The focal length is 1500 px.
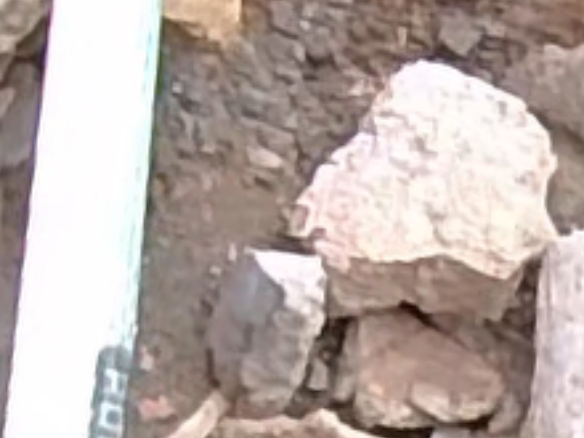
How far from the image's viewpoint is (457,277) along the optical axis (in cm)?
56.7

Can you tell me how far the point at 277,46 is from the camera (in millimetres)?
646

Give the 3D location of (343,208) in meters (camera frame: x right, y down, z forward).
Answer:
(0.021, -0.004, 0.593)

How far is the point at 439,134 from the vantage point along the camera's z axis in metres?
0.59

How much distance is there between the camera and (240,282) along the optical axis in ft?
1.93

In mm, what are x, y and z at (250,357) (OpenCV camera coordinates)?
(-15, 52, 567)

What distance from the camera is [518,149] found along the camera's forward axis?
0.58 metres

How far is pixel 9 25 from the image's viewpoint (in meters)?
0.42

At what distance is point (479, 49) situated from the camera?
0.64 metres

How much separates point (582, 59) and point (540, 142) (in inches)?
1.74

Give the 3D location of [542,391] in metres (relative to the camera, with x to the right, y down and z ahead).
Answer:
(0.095, 0.065, 0.563)

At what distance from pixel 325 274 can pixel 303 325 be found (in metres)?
0.04

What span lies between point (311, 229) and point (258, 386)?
0.07 m

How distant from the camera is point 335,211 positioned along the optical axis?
0.59 metres

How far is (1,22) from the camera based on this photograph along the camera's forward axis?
42.1cm

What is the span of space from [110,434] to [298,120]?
37.3cm
